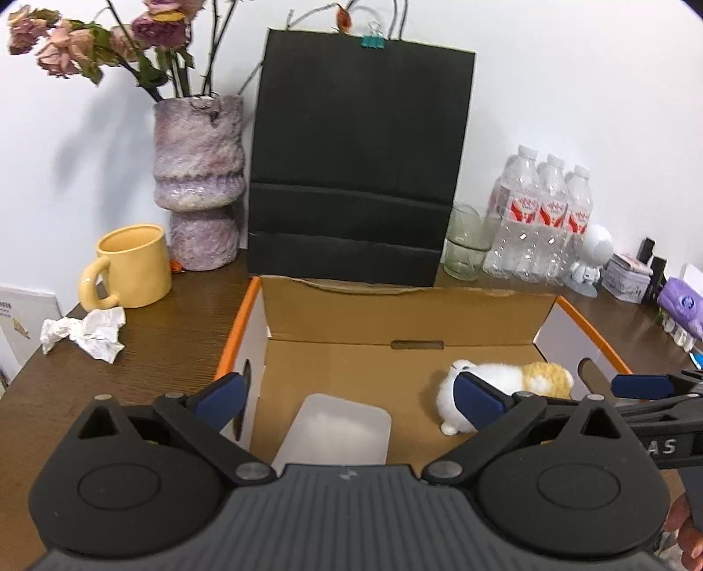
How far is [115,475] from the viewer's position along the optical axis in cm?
4.7

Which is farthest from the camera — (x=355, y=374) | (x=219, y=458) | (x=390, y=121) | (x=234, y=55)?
(x=234, y=55)

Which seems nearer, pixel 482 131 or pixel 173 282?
pixel 173 282

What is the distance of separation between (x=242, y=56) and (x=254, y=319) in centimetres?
39.9

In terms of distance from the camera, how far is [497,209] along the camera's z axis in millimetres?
485

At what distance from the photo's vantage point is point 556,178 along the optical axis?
17.53 inches

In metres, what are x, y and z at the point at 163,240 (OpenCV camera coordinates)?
(-0.228, -0.067, 0.353)

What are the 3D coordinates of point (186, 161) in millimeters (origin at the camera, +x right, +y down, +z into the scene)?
(-198, -162, 339)

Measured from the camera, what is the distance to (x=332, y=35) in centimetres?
29.7

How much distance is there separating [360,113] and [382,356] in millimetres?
273

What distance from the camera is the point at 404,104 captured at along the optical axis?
33.3 centimetres

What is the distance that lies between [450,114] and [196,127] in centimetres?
30.0

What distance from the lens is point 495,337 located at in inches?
13.54

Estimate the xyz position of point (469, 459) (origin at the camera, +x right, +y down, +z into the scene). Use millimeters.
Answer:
(27, 37, 64)

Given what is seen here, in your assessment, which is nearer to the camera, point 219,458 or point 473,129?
point 219,458

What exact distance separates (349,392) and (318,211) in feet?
0.737

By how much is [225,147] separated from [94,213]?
1.190 feet

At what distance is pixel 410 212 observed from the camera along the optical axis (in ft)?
1.294

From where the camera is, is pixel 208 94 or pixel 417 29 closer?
pixel 208 94

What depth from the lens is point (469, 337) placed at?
34.0 cm

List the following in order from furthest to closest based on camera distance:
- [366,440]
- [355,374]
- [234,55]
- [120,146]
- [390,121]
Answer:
1. [120,146]
2. [234,55]
3. [390,121]
4. [355,374]
5. [366,440]

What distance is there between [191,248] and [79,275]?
0.400 metres

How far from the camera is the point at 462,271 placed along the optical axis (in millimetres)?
494
